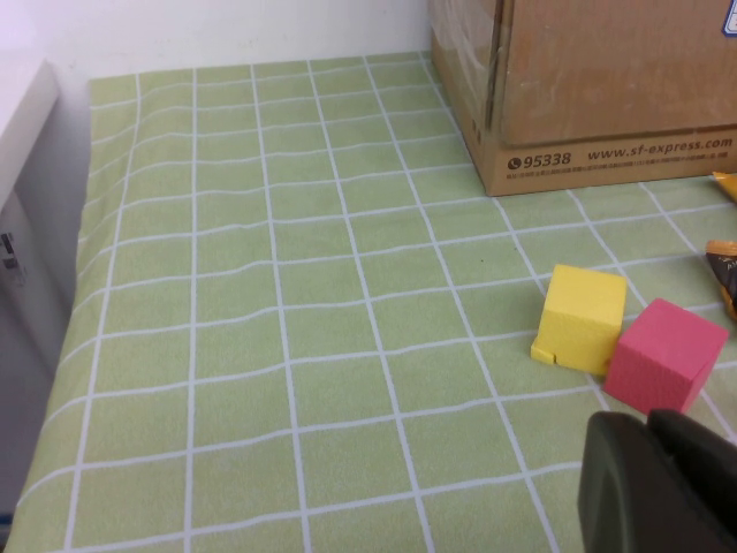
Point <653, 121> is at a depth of 445 mm.
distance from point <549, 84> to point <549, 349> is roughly 162 mm
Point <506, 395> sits 351 mm from the camera.
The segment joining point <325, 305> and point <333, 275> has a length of 27 mm.
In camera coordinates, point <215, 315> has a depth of 400 mm.
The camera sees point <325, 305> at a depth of 402 mm.
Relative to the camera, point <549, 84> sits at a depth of 415 mm.
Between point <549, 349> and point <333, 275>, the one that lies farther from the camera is point <333, 275>.
